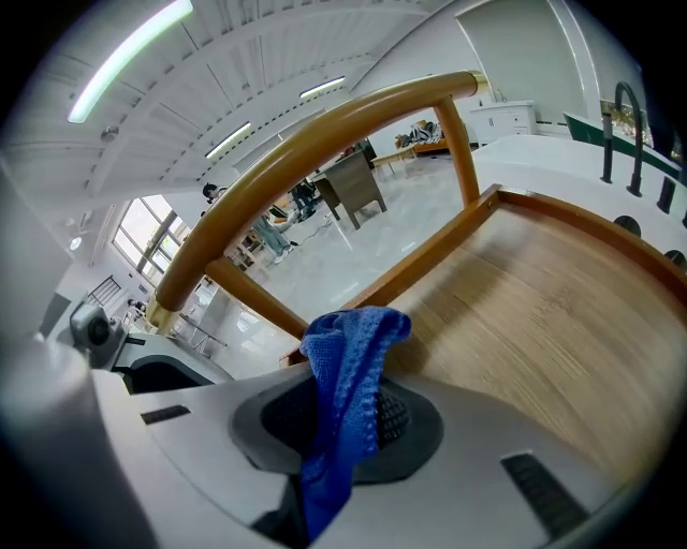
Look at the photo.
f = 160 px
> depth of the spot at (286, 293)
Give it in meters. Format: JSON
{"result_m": 1.9}
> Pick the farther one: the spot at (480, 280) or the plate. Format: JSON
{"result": null}
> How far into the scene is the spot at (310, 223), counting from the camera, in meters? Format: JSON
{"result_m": 3.3}
